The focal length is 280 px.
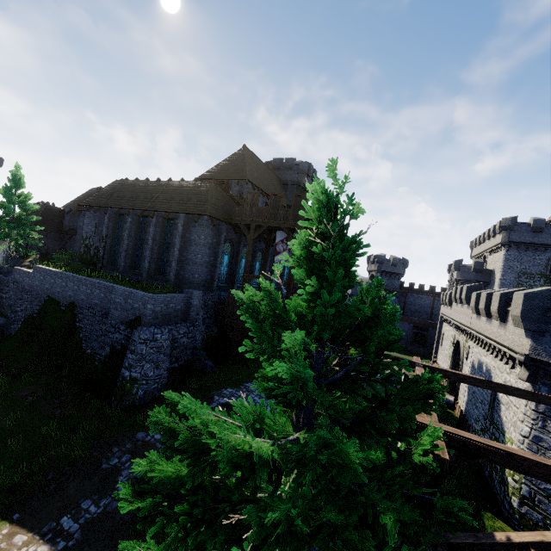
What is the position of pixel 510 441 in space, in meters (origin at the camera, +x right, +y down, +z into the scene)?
(12.80, 9.04, 15.03)

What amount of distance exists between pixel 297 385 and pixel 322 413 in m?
1.24

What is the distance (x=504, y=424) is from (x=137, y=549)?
19689 millimetres

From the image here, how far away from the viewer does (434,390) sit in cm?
328

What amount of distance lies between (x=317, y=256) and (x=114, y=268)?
2596cm

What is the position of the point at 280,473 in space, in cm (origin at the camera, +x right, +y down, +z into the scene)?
(5, 224, 311)

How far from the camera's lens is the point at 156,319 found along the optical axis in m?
17.2

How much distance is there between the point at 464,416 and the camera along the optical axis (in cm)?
2338

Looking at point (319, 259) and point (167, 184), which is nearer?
point (319, 259)

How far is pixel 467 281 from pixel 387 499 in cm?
5386

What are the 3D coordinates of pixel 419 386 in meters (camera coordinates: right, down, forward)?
(1.83, 1.40, 3.50)

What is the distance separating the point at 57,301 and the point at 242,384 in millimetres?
15435

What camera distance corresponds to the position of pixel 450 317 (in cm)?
3428

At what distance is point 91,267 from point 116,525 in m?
22.4

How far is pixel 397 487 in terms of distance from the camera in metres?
2.83

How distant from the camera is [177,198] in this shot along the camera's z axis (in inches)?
897

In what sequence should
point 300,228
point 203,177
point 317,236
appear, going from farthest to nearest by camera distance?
point 203,177
point 300,228
point 317,236

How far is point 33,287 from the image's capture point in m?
22.1

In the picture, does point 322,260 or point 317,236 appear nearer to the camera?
point 322,260

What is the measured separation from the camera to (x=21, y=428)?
13102mm

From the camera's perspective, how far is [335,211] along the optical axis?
3842 mm

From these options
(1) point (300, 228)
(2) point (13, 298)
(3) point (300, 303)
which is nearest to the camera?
(3) point (300, 303)

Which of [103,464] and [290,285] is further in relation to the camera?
[290,285]
